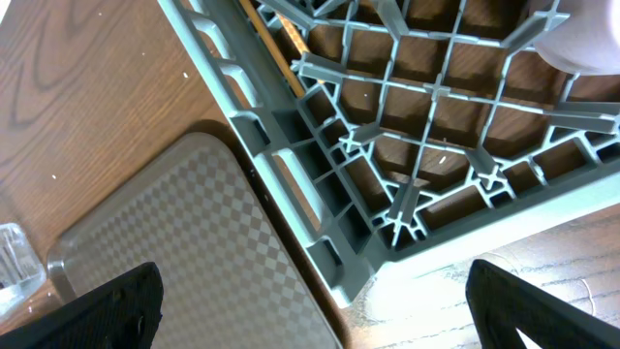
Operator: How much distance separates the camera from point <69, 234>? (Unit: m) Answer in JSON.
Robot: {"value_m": 0.456}
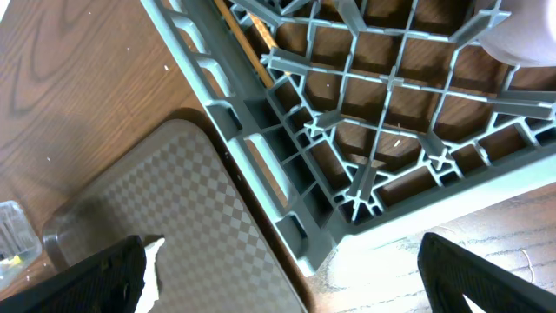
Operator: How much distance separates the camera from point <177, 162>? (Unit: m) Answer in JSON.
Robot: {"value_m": 0.347}
